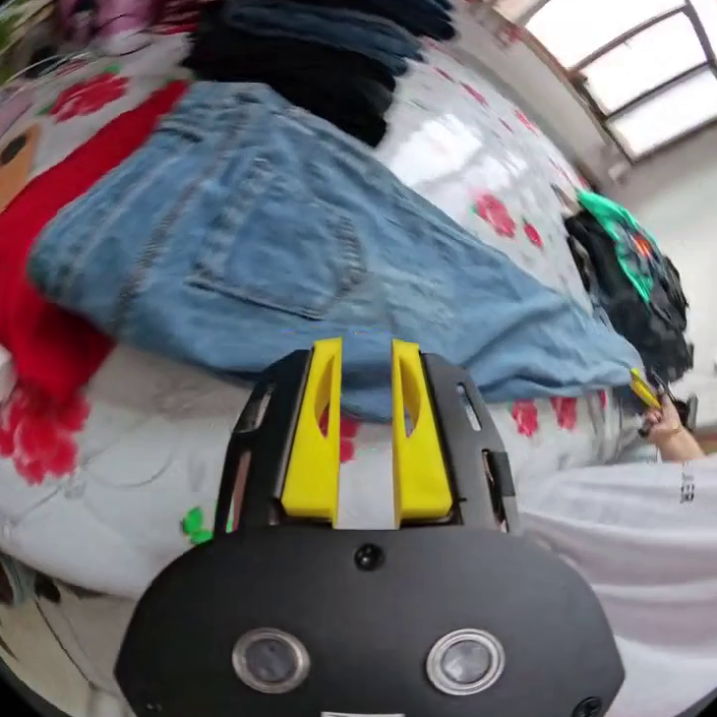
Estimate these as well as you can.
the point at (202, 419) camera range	0.217 m
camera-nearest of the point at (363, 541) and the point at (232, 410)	The point at (363, 541)
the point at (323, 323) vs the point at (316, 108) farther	The point at (316, 108)
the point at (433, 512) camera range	0.062 m
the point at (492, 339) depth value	0.340 m
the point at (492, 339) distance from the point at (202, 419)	0.345 m
